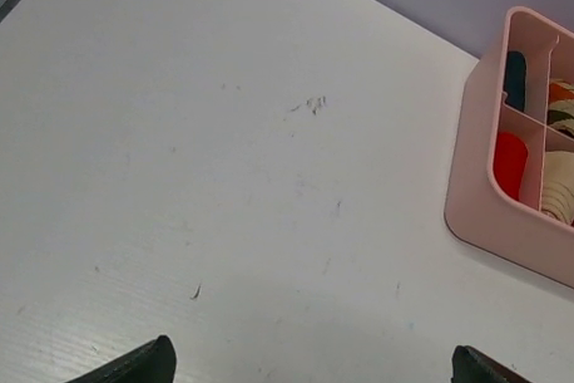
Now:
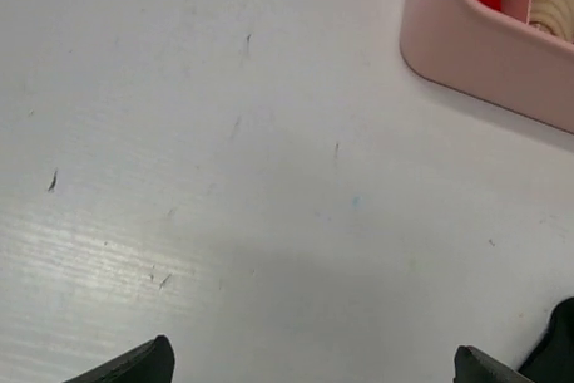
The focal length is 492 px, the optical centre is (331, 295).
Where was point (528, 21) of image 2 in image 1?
[540, 209]
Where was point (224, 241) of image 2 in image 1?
[314, 348]
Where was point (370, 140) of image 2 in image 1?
[422, 281]
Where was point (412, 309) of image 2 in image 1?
out of view
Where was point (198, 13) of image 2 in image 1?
[306, 185]
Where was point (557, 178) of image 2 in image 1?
[562, 321]
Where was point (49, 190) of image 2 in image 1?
[193, 298]
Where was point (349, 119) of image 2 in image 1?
[407, 266]
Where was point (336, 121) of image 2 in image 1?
[398, 266]
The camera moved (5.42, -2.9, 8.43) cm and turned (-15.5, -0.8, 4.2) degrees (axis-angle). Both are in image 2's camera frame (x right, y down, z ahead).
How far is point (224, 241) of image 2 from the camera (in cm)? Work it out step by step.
Match in image 1: (314, 348)
Lens distortion: small
Without the rotation = (314, 348) rotated by (15.5, 0.8, -4.2) degrees = (320, 215)
Parallax in x = 320 - 224 = 96 px
Pixels from centre = 320 - 331 = -11 px
Depth = (focal length * move right - pixels from centre * move ahead) / parallax = (492 * 5.42 - (-11) * 8.43) / 96 = (2666.64 - (-92.73)) / 96 = 2759.37 / 96 = 28.7 cm
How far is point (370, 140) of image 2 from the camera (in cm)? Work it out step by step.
Match in image 1: (422, 281)
Lens distortion: small
Without the rotation = (422, 281) rotated by (15.5, 0.8, -4.2) degrees = (427, 136)
Parallax in x = 427 - 370 = 57 px
Pixels from centre = 427 - 331 = 96 px
Depth = (focal length * move right - pixels from centre * move ahead) / parallax = (492 * 5.42 - 96 * 8.43) / 57 = (2666.64 - 809.28) / 57 = 1857.36 / 57 = 32.6 cm
